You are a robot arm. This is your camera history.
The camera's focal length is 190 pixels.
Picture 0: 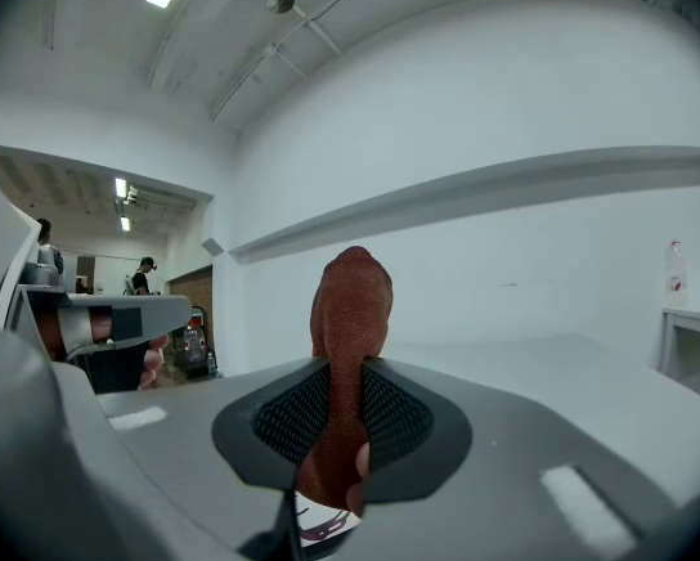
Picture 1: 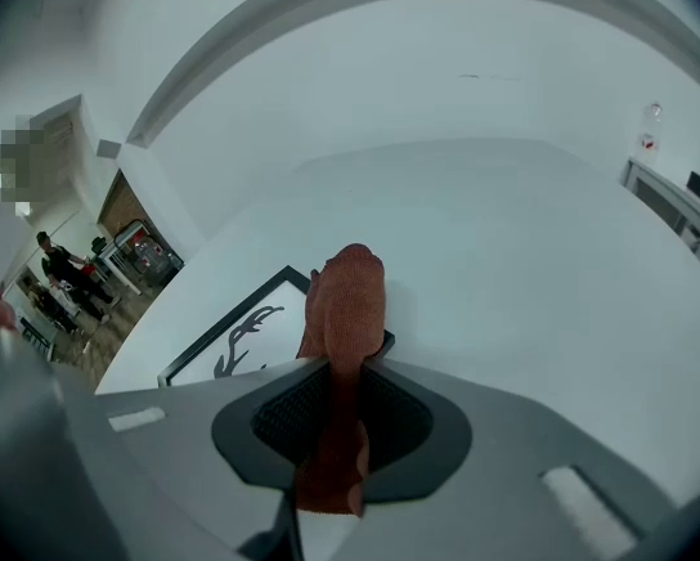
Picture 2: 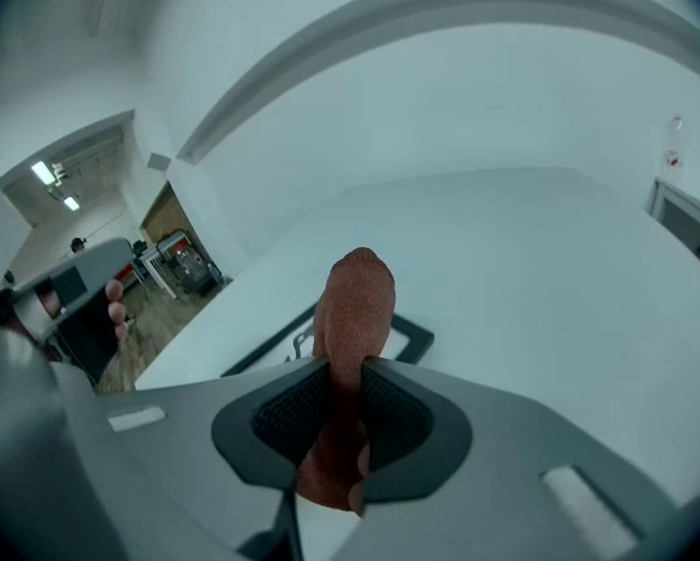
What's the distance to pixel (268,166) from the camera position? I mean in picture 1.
about 87.2 cm
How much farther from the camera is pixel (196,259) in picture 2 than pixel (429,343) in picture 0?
106.4 cm
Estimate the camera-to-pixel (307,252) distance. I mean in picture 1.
about 26.2 cm
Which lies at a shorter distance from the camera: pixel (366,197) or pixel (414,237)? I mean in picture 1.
pixel (414,237)
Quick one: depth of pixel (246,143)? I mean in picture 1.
about 79.2 cm
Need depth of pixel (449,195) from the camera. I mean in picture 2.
about 47.0 cm
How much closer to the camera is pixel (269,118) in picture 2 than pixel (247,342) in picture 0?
95.5 cm
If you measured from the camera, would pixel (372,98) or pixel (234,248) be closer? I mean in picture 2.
pixel (372,98)
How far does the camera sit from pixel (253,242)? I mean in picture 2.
about 163.2 cm
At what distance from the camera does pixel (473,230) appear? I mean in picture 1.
about 21.8 cm
